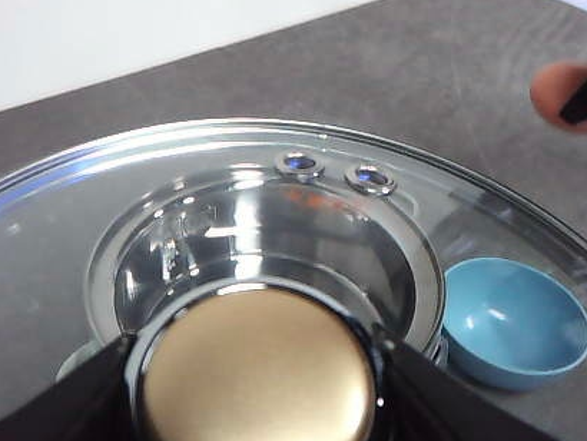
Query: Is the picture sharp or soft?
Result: The picture is rather soft and grainy, with little fine detail.
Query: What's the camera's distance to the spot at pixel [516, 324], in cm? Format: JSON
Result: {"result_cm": 55.0}
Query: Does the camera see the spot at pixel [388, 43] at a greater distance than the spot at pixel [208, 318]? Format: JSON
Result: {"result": true}
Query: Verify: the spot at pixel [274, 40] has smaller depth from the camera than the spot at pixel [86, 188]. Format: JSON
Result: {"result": false}
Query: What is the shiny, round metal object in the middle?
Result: A metal pot or bowl
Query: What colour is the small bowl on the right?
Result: Light blue
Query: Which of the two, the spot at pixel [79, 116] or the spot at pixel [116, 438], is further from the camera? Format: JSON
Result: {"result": "spot at pixel [79, 116]"}
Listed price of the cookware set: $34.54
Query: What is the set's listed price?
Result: The cookware set is listed at $34.54.
